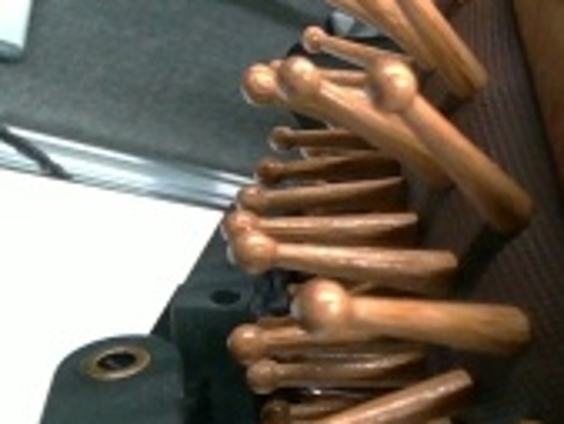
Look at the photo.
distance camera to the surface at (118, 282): 0.37 meters.
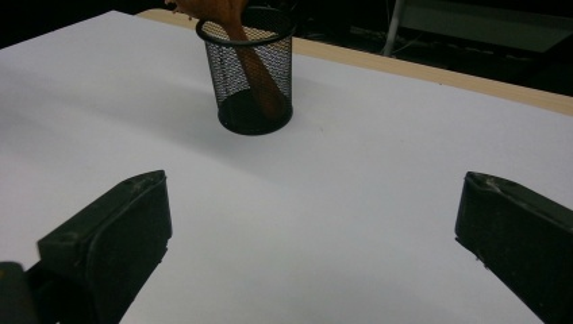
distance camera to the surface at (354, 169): 0.27 meters.
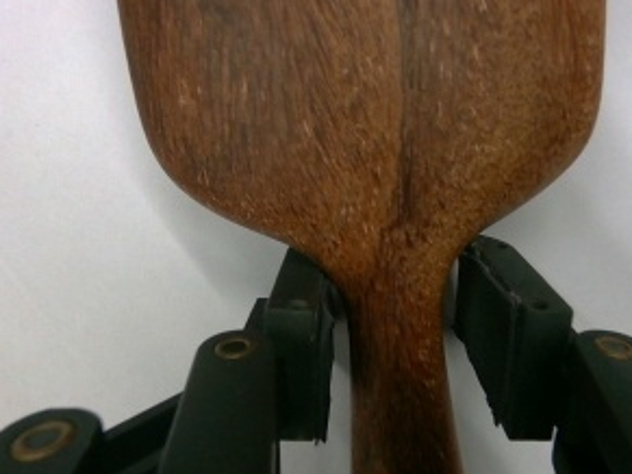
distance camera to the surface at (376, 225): 0.08 meters.
